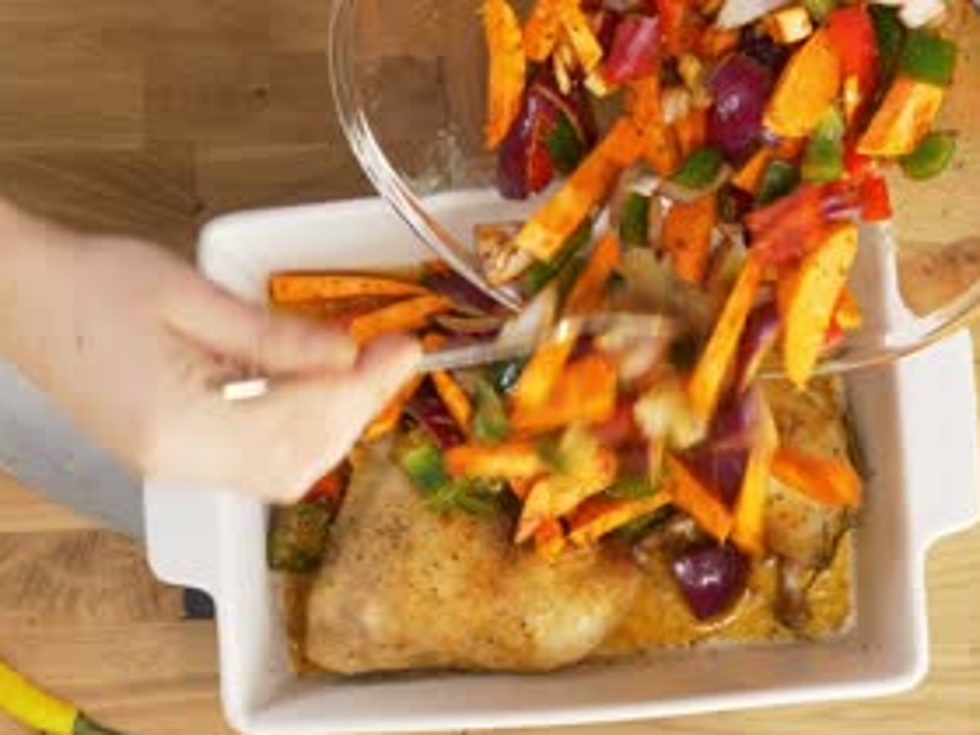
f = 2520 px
will need to grip the white ceramic baking dish at <610, 691>, how wide is it
Measure in inches.
=> roughly 8.0 inches
How distant is the yellow chili pepper at <8, 680> from the white ceramic baking dish at <610, 691> (inches)?
=> roughly 10.5 inches
Length of the white ceramic baking dish at <610, 691> (inches)?
=> roughly 12.8 inches
Distance of the yellow chili pepper at <8, 680> from the lens (inches)?
=> roughly 42.5 inches
